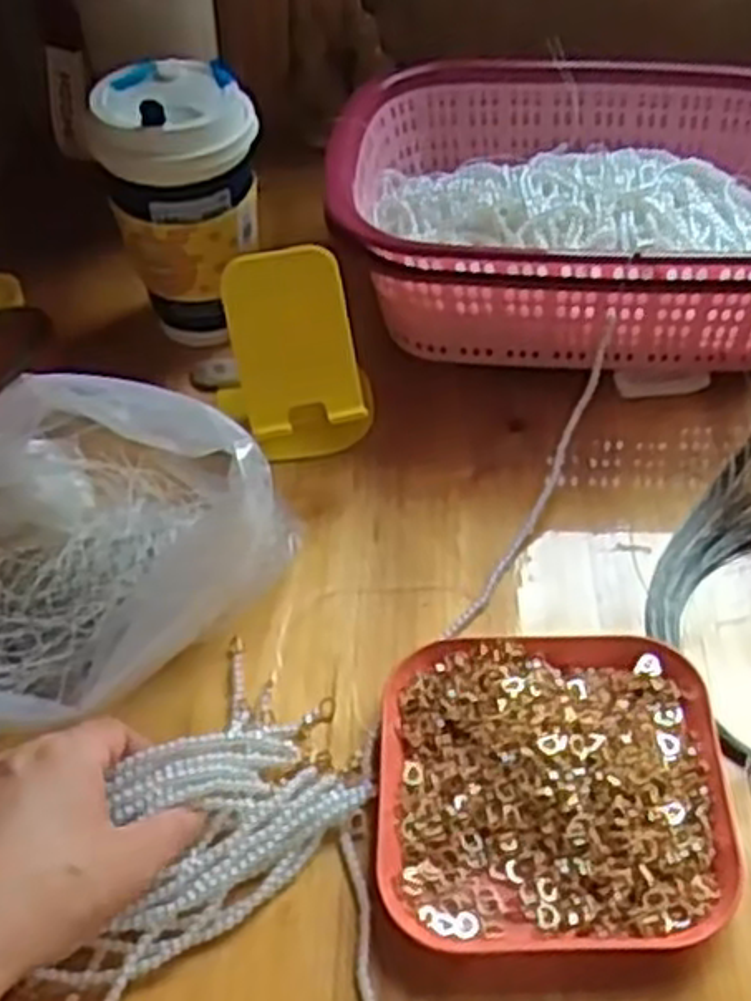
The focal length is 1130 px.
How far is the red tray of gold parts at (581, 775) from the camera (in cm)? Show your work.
Edges: (375, 813), (732, 815)
Actual size ≈ 15.0 cm
Apparent size = √((732 - 375)² + (815 - 813)²) = 357 px
Distance = focal length · actual size / apparent size = 1130 · 15.0 / 357 = 47.5 cm
